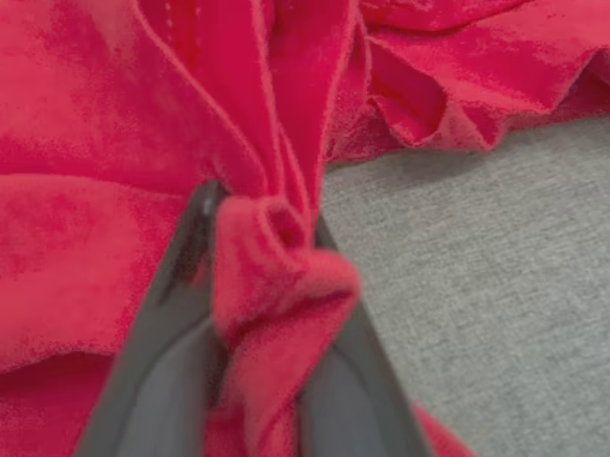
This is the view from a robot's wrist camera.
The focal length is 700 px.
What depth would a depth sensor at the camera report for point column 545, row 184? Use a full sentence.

The range from the camera to point column 545, row 184 is 19.5 cm.

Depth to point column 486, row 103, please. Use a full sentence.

The distance from the camera to point column 486, row 103 comes out to 18.1 cm.

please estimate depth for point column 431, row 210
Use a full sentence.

The camera sees point column 431, row 210 at a depth of 18.6 cm.

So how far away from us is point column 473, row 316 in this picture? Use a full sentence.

From the lens, point column 473, row 316 is about 17.2 cm away.

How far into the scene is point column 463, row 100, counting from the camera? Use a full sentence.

By my estimate, point column 463, row 100 is 17.9 cm from the camera.

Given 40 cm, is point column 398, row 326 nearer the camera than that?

yes

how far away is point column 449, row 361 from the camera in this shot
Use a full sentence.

Point column 449, row 361 is at a depth of 16.7 cm.

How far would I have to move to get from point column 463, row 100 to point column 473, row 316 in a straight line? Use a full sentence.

Point column 463, row 100 and point column 473, row 316 are 5.3 cm apart.

